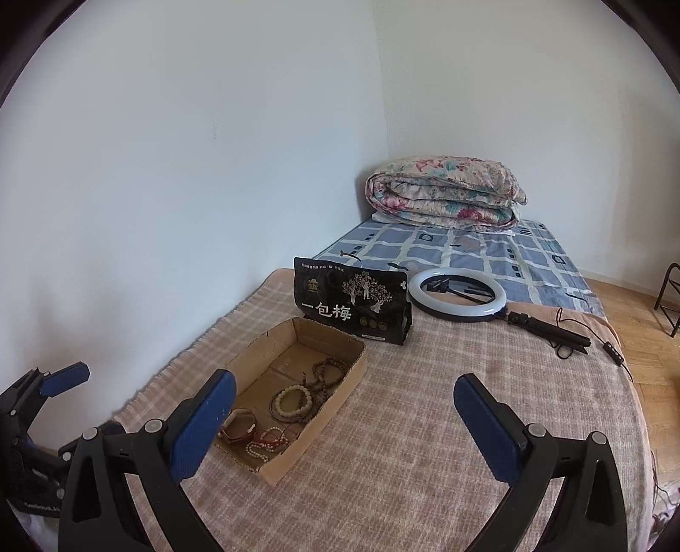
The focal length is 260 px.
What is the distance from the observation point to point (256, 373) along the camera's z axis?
414mm

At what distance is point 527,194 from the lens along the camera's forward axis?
121.8 centimetres

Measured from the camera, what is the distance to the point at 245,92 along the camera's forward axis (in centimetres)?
53.1

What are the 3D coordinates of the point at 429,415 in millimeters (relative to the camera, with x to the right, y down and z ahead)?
(130, 199, 326)

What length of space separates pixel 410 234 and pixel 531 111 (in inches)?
44.43

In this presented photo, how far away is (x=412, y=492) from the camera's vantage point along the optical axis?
224 mm

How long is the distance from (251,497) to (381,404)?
0.755 feet

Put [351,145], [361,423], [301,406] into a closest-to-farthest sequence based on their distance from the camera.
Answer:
1. [361,423]
2. [301,406]
3. [351,145]

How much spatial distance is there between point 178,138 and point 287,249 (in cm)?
47.6

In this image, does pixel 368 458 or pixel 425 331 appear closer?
pixel 368 458

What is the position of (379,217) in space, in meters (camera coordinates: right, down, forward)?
(0.188, -0.278, 1.224)

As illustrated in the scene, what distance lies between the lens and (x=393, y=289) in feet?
1.44

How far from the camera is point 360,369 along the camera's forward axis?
383 millimetres

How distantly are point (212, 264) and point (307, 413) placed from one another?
40.1cm

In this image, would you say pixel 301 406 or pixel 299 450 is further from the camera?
pixel 301 406

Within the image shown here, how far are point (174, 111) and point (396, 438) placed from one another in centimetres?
70.2

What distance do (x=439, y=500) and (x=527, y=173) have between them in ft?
5.34

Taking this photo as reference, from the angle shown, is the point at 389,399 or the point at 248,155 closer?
the point at 389,399

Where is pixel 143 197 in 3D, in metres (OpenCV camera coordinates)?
(-0.368, -0.155, 0.379)

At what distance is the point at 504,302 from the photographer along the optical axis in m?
0.52

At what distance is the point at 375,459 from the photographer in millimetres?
273

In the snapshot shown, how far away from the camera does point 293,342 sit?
48.6 cm

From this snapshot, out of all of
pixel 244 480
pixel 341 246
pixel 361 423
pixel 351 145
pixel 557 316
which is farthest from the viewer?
pixel 351 145
